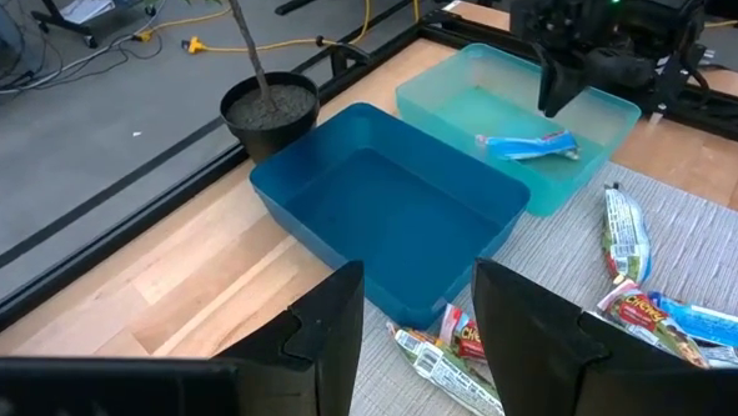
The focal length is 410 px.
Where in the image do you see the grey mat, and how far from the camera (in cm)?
[714, 246], 43.0 cm

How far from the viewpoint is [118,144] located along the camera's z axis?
83.52 inches

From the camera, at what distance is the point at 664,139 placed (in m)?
0.545

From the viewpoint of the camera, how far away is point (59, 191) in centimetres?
191.6

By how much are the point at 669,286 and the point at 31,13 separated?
13.493ft

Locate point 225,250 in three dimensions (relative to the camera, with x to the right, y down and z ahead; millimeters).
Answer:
(-167, 49, 470)

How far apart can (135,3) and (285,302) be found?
3609 millimetres

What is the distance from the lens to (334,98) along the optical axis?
2.138 ft

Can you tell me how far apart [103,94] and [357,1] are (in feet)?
6.061

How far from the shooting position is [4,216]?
1836 millimetres

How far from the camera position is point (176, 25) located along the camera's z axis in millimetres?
3002

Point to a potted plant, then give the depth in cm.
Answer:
(269,105), 49.8 cm

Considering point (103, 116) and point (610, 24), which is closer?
point (610, 24)

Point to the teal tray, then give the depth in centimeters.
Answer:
(466, 101), 62.4 centimeters

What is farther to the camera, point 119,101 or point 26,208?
point 119,101

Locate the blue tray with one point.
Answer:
(390, 208)

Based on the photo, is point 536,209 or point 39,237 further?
point 39,237

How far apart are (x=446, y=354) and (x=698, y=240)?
319 mm

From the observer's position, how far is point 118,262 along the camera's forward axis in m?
0.468

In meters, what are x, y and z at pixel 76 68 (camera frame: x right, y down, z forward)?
(-1.976, -0.946, 2.691)

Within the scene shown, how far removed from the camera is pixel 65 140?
2183 mm
